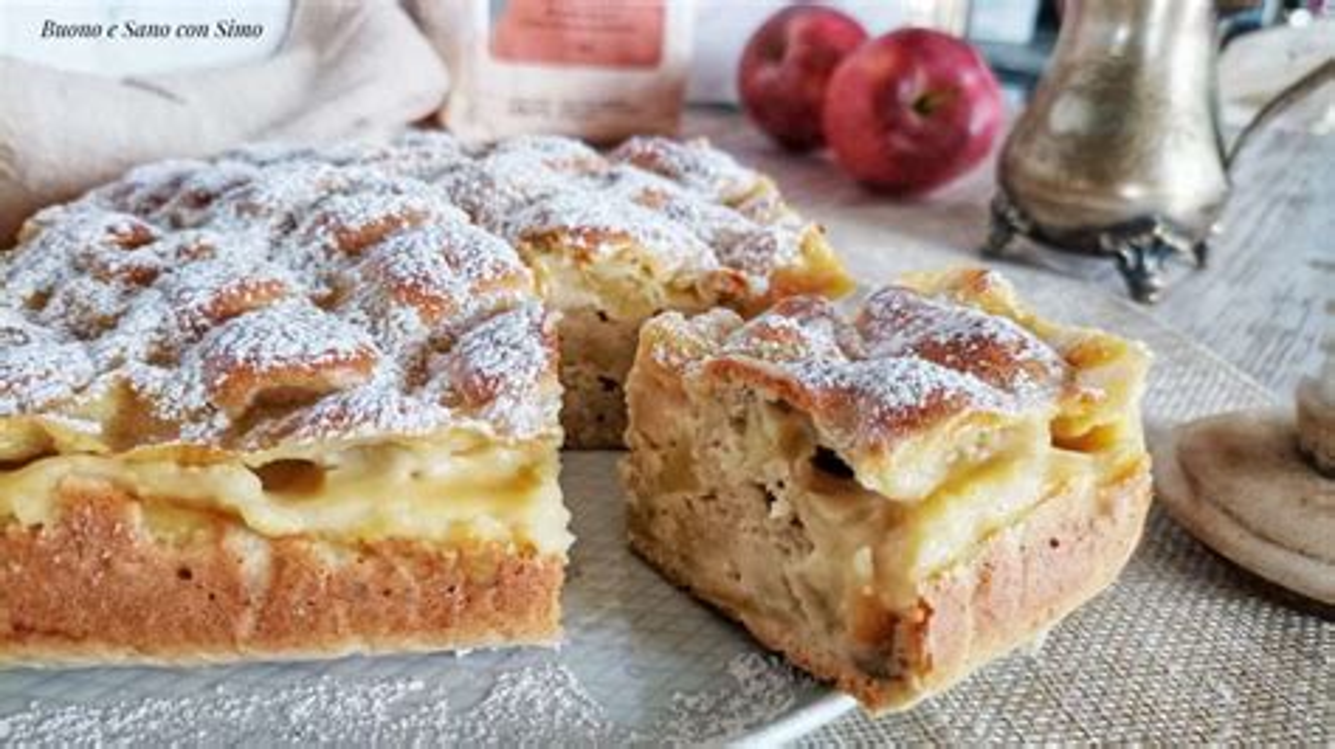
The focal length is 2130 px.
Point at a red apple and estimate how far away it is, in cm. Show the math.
Location: (911, 111)
Edge pixels: (826, 136), (995, 85)
Size in the image = sqrt((995 - 826)**2 + (136 - 85)**2) = 177 px
Actual size ~ 6.4 cm
Depth = focal length * actual size / size in the image = 2130 * 6.4 / 177 = 77.0 cm
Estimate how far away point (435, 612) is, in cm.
46.2
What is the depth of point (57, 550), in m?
0.444
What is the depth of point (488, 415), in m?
0.456
